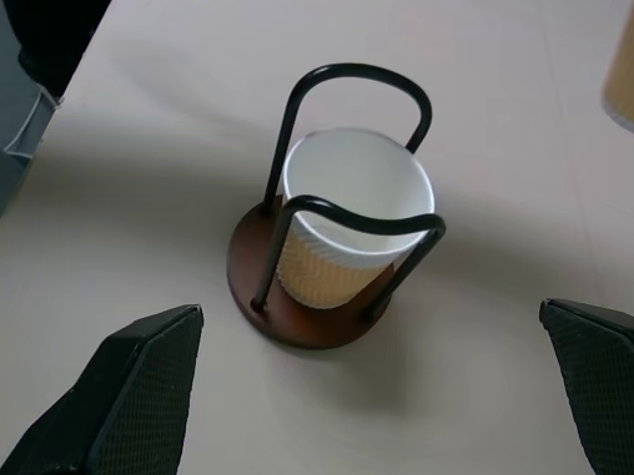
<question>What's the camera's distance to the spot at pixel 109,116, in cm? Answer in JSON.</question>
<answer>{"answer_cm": 32.6}</answer>
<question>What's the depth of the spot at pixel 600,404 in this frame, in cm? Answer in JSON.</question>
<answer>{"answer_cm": 8.1}</answer>
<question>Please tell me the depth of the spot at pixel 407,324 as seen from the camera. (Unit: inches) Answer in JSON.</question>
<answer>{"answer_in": 11.7}</answer>
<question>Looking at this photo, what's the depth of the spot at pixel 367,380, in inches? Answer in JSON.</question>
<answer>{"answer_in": 10.9}</answer>
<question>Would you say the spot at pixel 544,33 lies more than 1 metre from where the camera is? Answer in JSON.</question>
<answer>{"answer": false}</answer>
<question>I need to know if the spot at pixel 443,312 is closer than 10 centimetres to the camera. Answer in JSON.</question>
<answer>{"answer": false}</answer>
